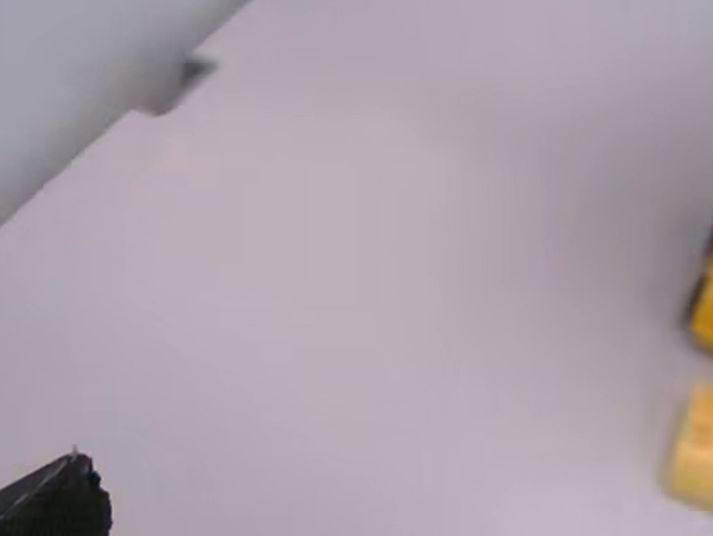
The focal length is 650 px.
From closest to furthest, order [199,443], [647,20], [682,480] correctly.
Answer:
[682,480]
[199,443]
[647,20]

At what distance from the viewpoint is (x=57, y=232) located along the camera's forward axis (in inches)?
17.06

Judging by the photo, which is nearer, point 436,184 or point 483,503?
point 483,503

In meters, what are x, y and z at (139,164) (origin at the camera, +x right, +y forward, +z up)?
(-0.147, 0.458, 0.071)

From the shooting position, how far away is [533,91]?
0.44 meters

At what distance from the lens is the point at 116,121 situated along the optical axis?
521mm

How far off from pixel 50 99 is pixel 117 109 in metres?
0.06

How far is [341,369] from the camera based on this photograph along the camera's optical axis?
0.34 meters

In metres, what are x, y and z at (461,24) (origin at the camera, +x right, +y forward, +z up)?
(0.081, 0.493, 0.188)

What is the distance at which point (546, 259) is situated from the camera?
1.181 feet

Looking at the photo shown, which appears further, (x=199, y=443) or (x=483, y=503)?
(x=199, y=443)

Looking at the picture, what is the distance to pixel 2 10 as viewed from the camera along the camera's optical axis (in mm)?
422

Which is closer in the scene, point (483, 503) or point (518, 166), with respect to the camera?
point (483, 503)

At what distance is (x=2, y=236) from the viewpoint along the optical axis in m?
0.44

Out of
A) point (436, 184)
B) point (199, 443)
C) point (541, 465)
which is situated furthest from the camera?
point (436, 184)

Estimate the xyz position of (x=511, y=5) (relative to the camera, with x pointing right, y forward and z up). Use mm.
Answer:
(122, 498, 206)

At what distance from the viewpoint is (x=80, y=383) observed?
36.5cm

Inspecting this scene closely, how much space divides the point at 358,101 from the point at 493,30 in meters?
0.12

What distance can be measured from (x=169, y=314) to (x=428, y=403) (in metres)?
0.16

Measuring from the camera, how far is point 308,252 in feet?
1.28

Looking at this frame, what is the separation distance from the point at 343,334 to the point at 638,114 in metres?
0.24

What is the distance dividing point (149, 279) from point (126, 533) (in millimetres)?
145
